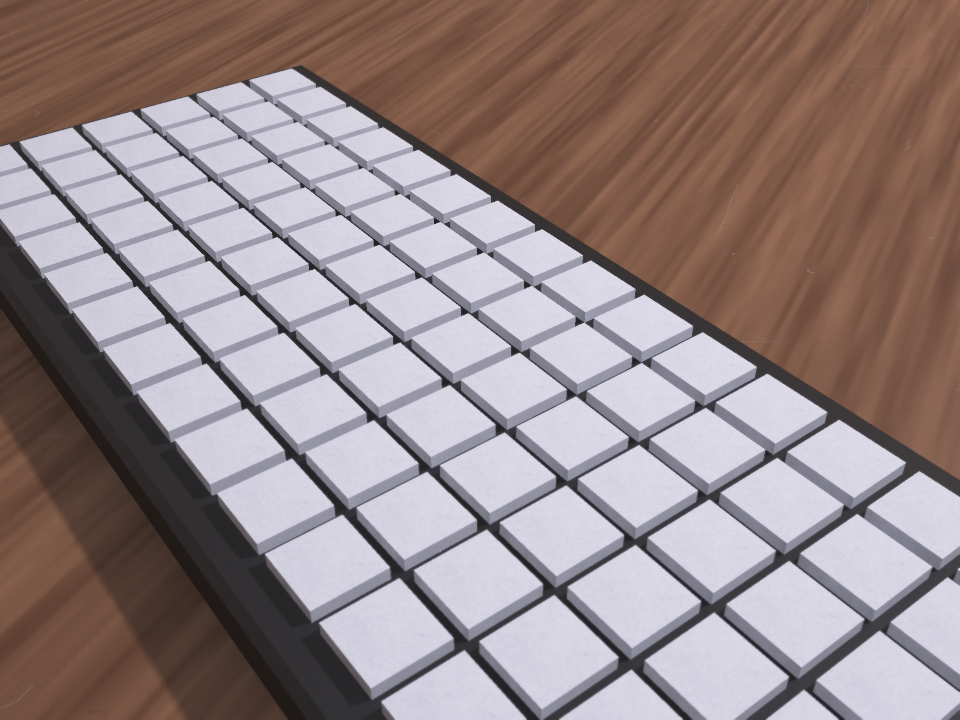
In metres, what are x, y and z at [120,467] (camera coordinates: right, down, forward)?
(-0.074, 0.022, 0.221)

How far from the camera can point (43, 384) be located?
10.04 inches

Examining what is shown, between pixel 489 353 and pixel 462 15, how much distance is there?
0.26 metres

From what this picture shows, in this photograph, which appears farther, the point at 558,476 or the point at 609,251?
the point at 609,251

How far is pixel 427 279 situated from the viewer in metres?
0.27

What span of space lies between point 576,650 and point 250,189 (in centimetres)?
17.4

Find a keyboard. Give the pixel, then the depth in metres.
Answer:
(460,435), 0.215 metres

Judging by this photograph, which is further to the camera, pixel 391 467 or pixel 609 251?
pixel 609 251

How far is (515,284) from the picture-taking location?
259 mm

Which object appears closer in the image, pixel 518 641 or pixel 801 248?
pixel 518 641

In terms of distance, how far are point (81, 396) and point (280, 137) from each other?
12.0cm

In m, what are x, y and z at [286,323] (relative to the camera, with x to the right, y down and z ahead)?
(-0.045, -0.008, 0.248)

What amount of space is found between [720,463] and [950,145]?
8.04 inches

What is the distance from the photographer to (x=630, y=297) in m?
0.26

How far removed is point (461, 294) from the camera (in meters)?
0.26

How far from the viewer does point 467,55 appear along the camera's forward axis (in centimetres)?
41.7

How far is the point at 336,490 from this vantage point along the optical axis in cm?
20.5

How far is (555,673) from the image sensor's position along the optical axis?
170 millimetres
